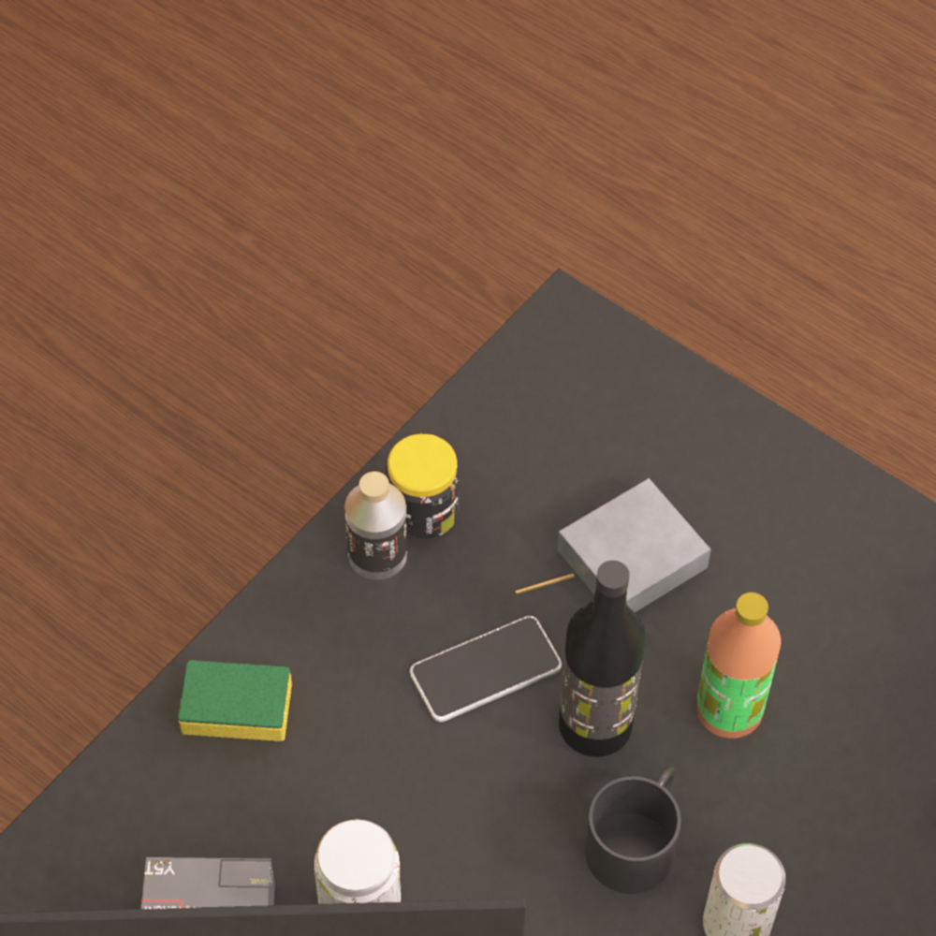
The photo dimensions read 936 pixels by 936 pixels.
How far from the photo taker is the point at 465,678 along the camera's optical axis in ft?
7.723

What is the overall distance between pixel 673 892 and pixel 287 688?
0.440m

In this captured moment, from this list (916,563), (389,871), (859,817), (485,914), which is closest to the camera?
(485,914)

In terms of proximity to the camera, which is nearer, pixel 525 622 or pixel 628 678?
pixel 628 678

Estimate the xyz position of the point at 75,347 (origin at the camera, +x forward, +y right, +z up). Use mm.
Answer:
(3660, -632, 194)

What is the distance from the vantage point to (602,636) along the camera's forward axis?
2138mm

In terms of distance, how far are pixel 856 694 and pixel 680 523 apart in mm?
258

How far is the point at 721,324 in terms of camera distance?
3.695m

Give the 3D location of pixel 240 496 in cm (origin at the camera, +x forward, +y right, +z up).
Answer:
(350.6, -35.1, -4.4)

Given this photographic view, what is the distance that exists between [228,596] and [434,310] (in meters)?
0.620

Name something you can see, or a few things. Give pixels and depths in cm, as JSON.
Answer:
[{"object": "can", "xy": [744, 892], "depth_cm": 210.5}, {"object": "bottle", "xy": [738, 668], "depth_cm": 220.5}]

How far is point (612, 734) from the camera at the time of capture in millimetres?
2277

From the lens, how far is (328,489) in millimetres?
3515

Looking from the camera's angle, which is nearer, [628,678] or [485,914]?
[485,914]

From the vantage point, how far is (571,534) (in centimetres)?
241.4

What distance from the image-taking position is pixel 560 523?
246.8cm

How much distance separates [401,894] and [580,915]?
0.581 feet

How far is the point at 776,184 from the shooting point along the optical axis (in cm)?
385.8
